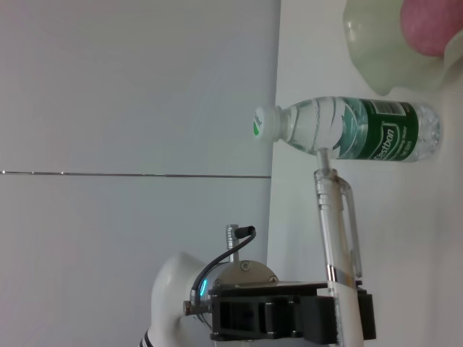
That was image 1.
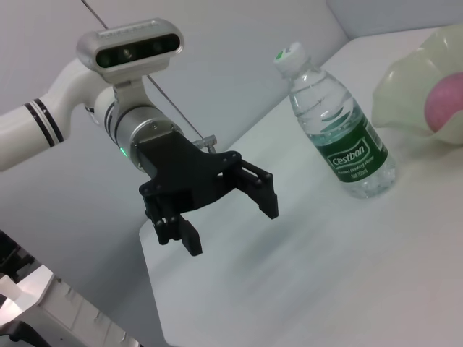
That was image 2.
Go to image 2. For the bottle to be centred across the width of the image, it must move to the left.
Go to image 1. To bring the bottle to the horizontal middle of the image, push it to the left.
